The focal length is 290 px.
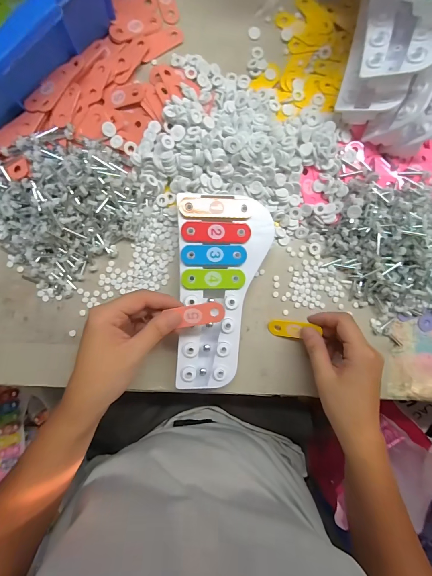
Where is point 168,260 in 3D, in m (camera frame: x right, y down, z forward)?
(-0.061, -0.036, 0.375)

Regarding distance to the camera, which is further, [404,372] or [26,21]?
[404,372]

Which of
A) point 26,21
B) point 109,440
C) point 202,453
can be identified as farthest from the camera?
point 109,440

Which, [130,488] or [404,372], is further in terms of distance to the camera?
[404,372]

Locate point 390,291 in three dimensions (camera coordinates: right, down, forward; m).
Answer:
(0.225, 0.004, 0.376)

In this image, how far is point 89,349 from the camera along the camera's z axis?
0.264 m

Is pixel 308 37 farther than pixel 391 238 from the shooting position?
Yes

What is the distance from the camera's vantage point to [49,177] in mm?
322

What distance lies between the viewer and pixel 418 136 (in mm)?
349

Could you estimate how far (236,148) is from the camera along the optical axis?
33.9 centimetres

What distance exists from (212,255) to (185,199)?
72 mm

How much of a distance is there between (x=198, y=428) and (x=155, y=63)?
49.0 centimetres

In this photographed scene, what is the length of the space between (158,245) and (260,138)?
6.96 inches

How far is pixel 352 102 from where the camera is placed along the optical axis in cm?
34.2

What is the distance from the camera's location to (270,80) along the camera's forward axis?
38.8 centimetres

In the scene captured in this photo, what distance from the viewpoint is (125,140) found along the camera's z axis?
1.167 ft

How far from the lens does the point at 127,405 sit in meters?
0.447

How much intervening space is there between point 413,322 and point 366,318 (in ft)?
0.228

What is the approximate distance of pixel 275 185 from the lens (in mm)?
363

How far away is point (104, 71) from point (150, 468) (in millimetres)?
481

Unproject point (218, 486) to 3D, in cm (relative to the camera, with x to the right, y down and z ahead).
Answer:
(0.3, 22.1, 32.5)

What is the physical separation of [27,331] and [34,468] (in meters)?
0.157

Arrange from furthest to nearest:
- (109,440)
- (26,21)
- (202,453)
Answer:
(109,440) → (202,453) → (26,21)
